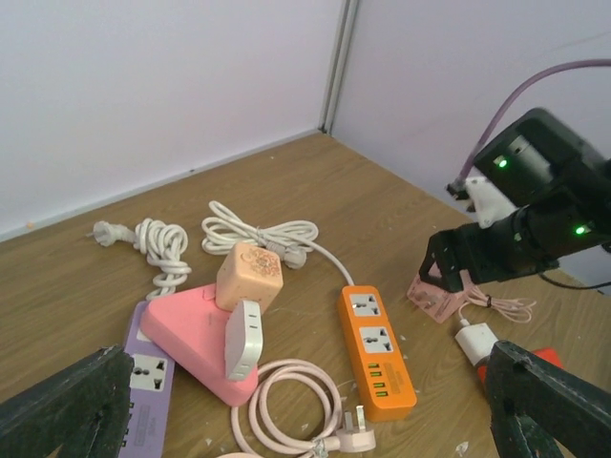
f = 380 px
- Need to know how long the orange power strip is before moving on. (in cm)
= 16.0
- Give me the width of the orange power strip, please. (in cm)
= 5.5
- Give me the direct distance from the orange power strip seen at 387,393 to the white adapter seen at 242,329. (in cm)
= 16.5
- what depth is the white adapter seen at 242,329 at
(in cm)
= 33.6
